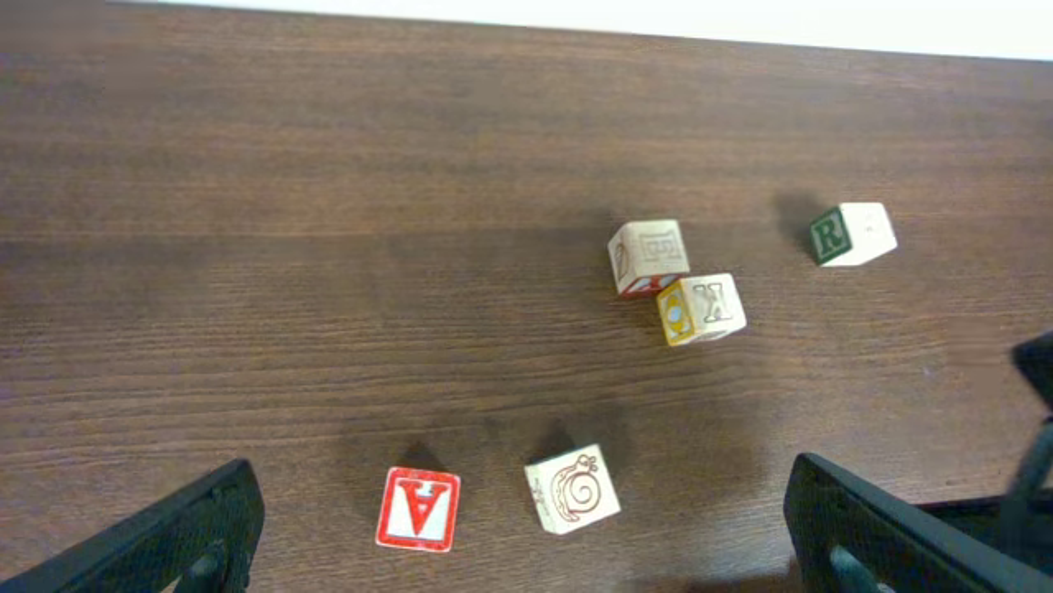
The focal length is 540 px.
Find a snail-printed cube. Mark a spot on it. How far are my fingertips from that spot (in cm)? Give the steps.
Where the fingertips would meet: at (521, 487), depth ~ 9.5 cm
Snail-printed cube: at (571, 488), depth ~ 23.1 cm
Forward = object depth - fingertip depth = 23.1 - 9.5 = 13.6 cm
Right of the fingertips ~ 2.0 cm
Down from the fingertips ~ 4.9 cm
Distance = sqrt(forward**2 + right**2 + down**2) = sqrt(13.6**2 + 2.0**2 + 4.9**2) = 14.6 cm
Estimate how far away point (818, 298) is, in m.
0.33
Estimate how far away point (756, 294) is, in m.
0.32
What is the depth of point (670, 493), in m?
0.27
